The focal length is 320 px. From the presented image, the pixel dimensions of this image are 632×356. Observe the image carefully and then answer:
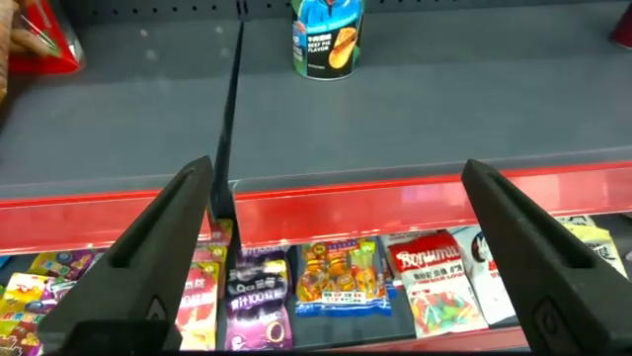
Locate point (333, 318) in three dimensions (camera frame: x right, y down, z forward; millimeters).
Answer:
(31, 228, 549)

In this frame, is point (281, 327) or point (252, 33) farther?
point (281, 327)

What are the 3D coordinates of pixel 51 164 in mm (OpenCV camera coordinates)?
(-188, -14, 230)

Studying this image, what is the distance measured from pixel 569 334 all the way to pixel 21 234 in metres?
0.301

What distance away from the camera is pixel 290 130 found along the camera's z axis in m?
0.250

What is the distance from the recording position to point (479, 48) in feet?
1.132

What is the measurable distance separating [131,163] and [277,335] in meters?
0.401

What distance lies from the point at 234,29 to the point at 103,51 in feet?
0.488

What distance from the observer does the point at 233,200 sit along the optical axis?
0.703ft

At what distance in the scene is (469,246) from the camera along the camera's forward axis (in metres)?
0.597

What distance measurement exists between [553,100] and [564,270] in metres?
0.265

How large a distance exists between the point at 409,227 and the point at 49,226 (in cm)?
24.9

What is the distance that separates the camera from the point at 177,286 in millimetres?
92

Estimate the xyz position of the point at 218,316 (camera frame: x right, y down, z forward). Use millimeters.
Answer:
(-165, 227, 554)

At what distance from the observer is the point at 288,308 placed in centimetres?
55.8

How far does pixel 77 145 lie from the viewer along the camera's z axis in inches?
9.66

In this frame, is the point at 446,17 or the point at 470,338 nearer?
the point at 446,17

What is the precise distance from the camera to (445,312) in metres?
0.551

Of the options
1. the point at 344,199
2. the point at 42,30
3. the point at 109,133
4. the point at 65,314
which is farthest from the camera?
the point at 42,30

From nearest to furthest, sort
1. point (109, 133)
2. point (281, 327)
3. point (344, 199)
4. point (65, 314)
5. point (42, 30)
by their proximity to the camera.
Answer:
1. point (65, 314)
2. point (344, 199)
3. point (109, 133)
4. point (42, 30)
5. point (281, 327)

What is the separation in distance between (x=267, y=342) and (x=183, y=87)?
1.349 feet

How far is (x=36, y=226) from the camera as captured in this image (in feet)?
0.727

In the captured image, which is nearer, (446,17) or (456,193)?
(456,193)
